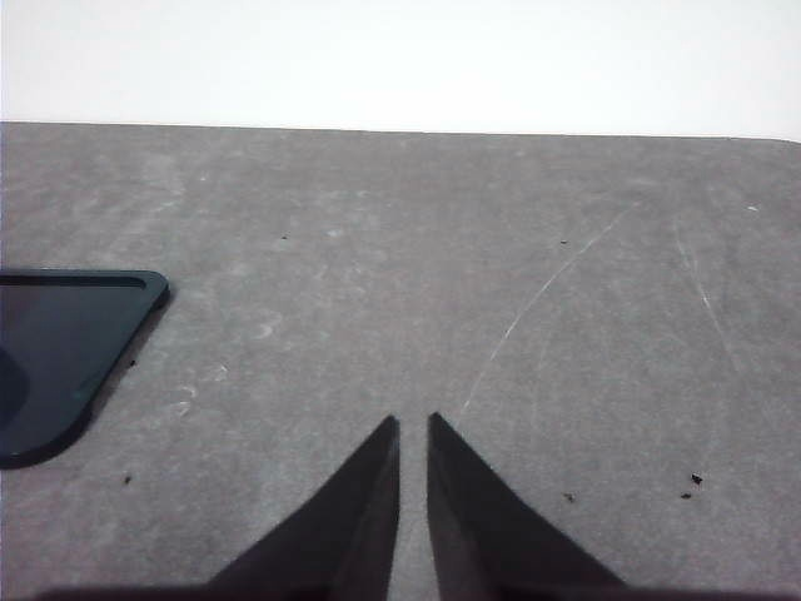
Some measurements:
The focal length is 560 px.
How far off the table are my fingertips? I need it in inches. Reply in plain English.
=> The drop is 4.6 in.
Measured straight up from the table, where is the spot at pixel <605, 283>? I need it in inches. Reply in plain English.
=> Its height is 0.0 in.
